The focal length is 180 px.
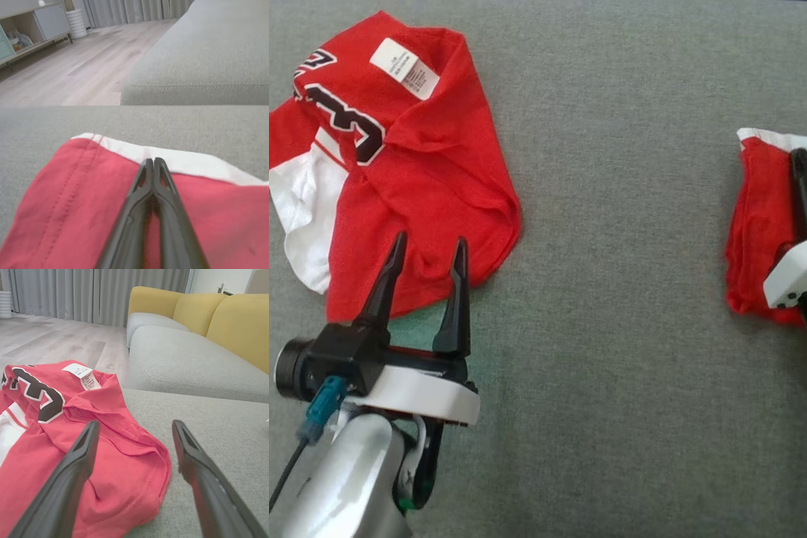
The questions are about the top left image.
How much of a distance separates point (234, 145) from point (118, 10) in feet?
12.479

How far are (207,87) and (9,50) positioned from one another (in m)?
2.250

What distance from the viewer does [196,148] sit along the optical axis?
0.525ft

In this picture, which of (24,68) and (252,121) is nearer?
(252,121)

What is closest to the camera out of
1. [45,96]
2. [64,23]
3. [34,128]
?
[34,128]

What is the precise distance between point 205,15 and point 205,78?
0.562 meters

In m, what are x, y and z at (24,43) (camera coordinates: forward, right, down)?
(2.287, -1.264, -1.042)

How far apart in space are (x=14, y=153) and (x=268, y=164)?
9.91 inches

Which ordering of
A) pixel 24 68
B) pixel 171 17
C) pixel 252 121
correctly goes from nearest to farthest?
pixel 252 121 < pixel 24 68 < pixel 171 17

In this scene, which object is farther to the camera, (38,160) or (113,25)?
(113,25)

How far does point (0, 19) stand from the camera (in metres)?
1.914

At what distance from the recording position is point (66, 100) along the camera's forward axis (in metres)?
1.274

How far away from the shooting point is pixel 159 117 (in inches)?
8.89

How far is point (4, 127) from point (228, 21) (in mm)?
683

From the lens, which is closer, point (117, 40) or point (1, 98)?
point (1, 98)

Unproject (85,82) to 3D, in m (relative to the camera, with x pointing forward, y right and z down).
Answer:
(1.478, -0.366, -0.398)

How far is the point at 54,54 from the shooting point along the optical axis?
2433 millimetres

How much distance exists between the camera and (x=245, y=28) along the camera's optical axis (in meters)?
0.498

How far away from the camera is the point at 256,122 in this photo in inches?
7.15

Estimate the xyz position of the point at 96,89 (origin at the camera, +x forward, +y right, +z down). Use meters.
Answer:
(1.320, -0.257, -0.304)

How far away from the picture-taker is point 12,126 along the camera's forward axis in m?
0.282

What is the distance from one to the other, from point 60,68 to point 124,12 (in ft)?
6.739

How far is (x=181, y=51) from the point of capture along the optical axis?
45.4 cm
